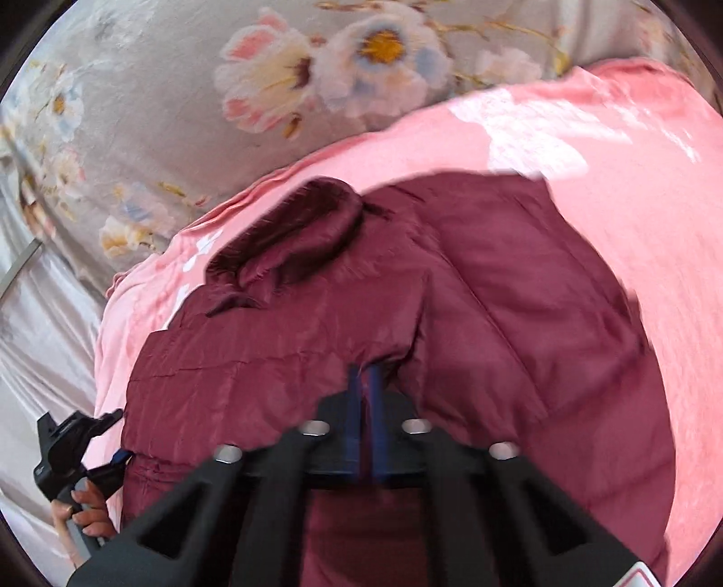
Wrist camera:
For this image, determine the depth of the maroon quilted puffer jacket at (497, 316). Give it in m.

Approx. 0.127 m.

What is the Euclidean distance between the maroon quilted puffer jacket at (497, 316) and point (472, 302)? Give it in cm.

Approx. 1.6 cm.

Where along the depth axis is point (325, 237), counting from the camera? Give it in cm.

Approx. 22.6 cm.

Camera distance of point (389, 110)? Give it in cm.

Approx. 39.4 cm.

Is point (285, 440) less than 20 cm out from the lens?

Yes.

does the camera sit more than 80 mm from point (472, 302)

Yes.

